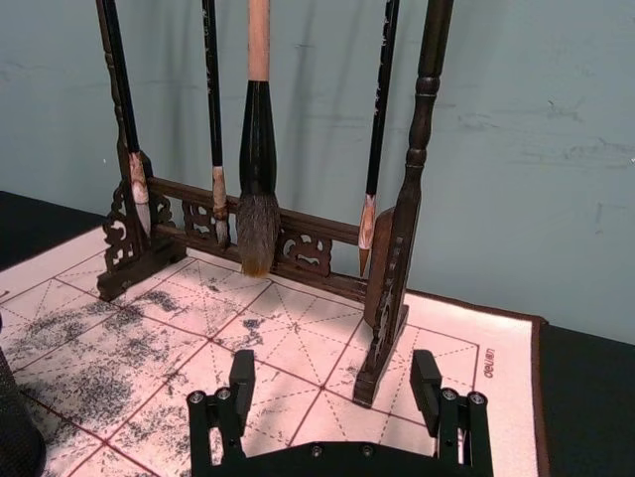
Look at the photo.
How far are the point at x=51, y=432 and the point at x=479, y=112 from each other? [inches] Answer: 15.4
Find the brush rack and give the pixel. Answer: x=389, y=288
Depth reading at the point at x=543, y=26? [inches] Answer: 11.5
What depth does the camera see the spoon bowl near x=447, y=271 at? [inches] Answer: not found
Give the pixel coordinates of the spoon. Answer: not in this picture
